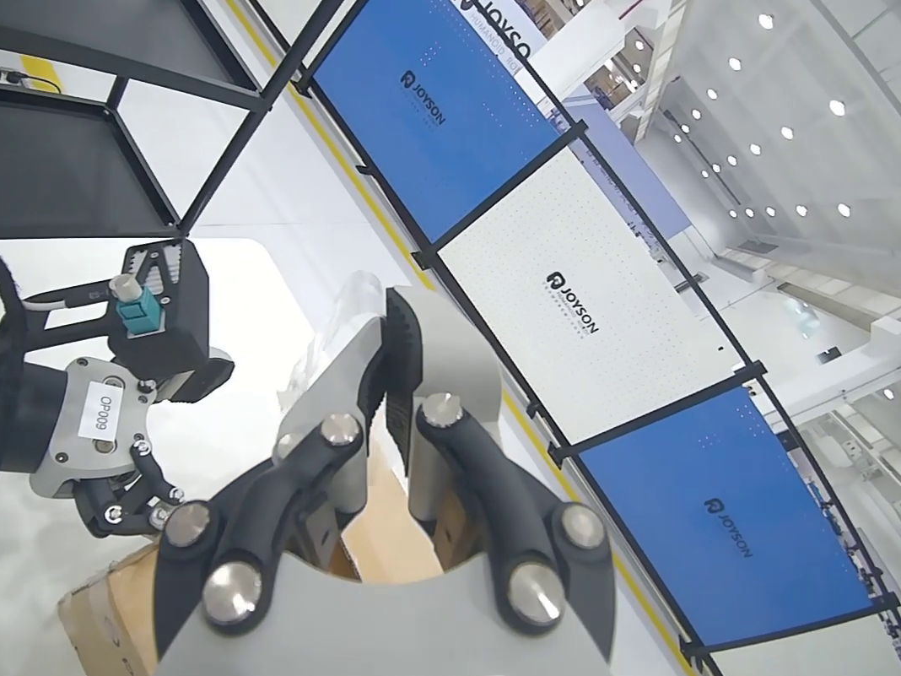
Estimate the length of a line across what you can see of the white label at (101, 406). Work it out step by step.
Physical span ~ 3.1 cm
Edges: (95, 438), (106, 384)
Span in the image = sqrt((106 - 95)**2 + (438 - 384)**2) = 55 px
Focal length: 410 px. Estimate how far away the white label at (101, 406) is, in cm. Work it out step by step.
Distance from the camera = focal length * physical span / span in the image = 410 * 3.1 / 55 = 23.1 cm
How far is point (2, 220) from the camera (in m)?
0.635
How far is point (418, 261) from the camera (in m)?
2.579
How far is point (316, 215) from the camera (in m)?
2.020
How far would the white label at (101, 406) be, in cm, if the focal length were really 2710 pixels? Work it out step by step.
Distance from the camera = focal length * physical span / span in the image = 2710 * 3.1 / 55 = 152.7 cm
